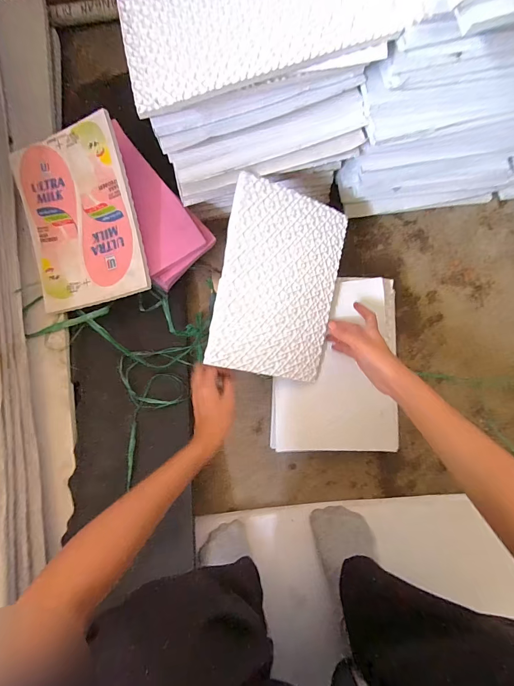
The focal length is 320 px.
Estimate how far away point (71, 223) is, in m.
0.510
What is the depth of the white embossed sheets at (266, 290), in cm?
48.0
